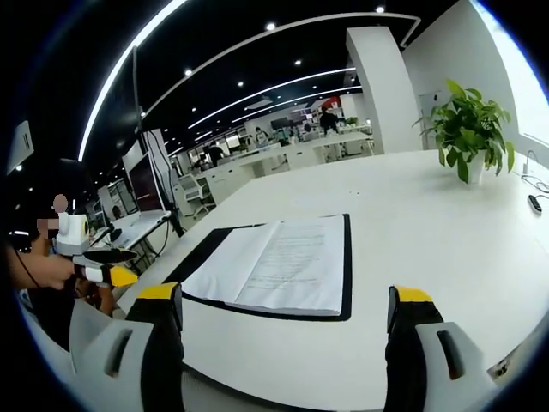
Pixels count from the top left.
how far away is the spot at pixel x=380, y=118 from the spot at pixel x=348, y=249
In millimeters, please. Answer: roughly 2660 mm
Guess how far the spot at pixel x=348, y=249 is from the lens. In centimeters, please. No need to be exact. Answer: roughly 35 cm
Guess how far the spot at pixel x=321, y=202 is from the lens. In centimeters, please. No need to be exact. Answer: roughly 60 cm
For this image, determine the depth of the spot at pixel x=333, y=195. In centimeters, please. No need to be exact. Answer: roughly 64 cm
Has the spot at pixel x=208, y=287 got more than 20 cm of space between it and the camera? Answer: yes
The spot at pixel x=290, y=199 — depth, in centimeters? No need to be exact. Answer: roughly 72 cm
